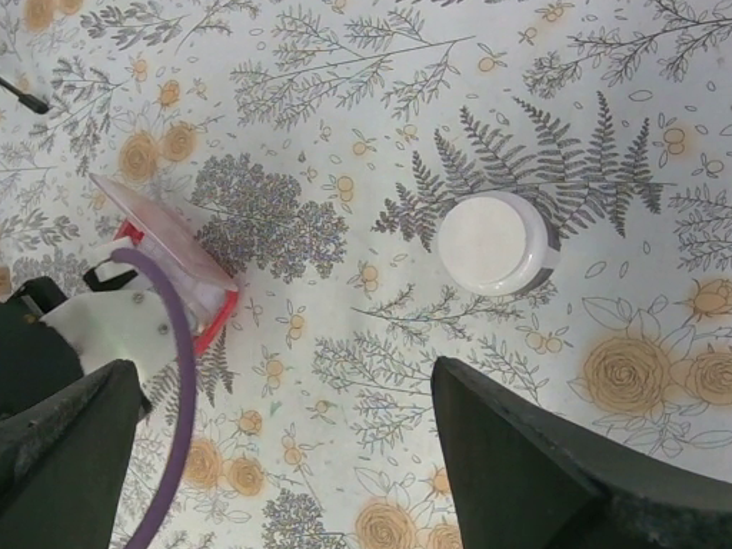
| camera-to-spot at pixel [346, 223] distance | 40.3 cm |
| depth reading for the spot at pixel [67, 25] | 50.1 cm |
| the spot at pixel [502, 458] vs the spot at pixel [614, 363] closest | The spot at pixel [502, 458] |
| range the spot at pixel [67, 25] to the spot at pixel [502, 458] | 53.9 cm |
